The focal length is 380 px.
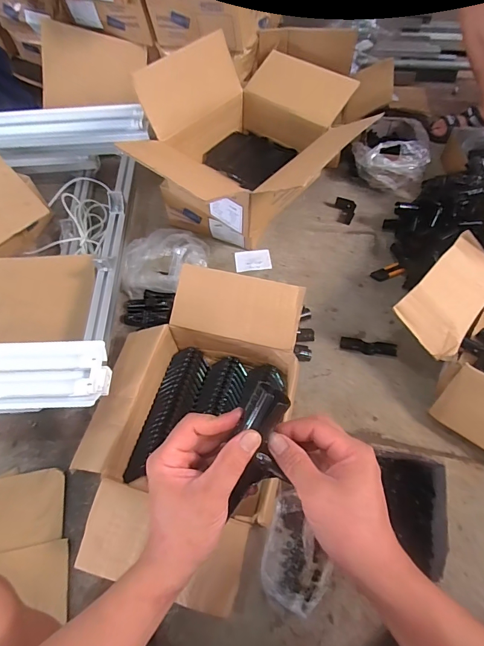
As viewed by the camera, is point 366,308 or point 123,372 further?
point 366,308

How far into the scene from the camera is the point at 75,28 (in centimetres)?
117.7

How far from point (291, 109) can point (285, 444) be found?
92.5 centimetres

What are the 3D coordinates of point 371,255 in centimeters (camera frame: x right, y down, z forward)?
(35.2, -18.5, 102.2)

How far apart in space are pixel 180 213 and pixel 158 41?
1.960 ft

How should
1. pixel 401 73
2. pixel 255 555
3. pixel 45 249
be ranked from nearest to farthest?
pixel 255 555
pixel 45 249
pixel 401 73

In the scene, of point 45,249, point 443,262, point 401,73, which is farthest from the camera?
point 401,73

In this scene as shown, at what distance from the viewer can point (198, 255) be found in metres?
0.910

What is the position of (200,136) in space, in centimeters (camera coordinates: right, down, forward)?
(-10.9, -49.2, 99.5)

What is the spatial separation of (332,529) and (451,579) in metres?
0.548

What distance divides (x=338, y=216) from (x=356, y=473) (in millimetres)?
935

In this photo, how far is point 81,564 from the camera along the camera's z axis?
60.6 cm

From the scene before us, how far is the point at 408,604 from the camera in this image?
0.269 metres

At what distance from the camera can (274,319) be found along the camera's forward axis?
2.499 feet

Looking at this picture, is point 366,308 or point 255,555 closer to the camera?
point 255,555

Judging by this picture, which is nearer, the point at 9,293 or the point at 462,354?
the point at 462,354

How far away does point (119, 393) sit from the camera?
741mm

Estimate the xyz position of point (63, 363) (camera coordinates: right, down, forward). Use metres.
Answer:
(-0.327, 0.073, 0.687)

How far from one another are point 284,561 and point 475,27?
155.4 centimetres

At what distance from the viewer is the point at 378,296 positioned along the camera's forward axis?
0.954 m

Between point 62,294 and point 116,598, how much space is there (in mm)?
800

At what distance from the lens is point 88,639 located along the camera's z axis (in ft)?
0.927

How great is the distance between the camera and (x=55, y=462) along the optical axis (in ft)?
2.578
